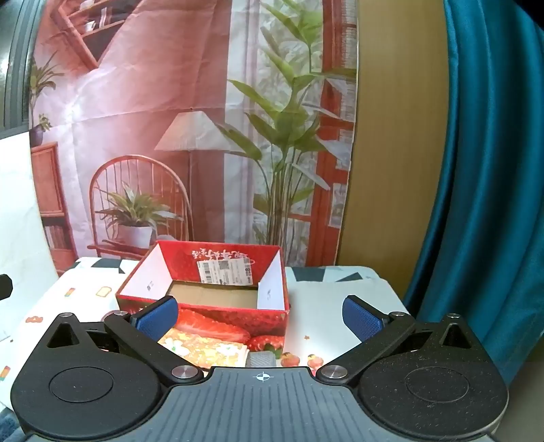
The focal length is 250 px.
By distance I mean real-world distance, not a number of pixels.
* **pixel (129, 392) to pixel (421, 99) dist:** 80.9 cm
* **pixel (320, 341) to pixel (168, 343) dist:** 30.9 cm
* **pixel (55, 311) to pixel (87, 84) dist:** 74.1 cm
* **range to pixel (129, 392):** 4.5 cm
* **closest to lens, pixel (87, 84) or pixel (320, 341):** Pixel (320, 341)
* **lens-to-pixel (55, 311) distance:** 48.1 cm
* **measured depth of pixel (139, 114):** 67.5 cm
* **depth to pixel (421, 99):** 53.7 cm
